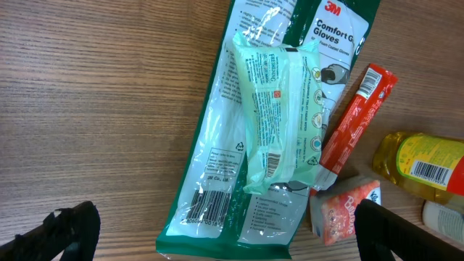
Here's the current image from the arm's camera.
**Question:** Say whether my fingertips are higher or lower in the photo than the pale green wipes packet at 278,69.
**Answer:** Lower

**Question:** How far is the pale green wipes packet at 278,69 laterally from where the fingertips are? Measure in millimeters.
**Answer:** Right: 34 mm

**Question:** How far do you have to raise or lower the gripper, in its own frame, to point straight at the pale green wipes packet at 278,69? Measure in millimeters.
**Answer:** Up: 35 mm

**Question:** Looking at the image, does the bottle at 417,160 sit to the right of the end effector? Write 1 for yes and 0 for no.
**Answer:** 1

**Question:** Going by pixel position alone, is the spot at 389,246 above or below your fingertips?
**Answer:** Below

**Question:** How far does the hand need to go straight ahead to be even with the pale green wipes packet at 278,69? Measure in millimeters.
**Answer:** 110 mm

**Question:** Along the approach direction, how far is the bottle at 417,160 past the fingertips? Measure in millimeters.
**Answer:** 123 mm

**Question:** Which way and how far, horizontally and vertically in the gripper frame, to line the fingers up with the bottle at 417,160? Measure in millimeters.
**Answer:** Right: 183 mm / down: 55 mm

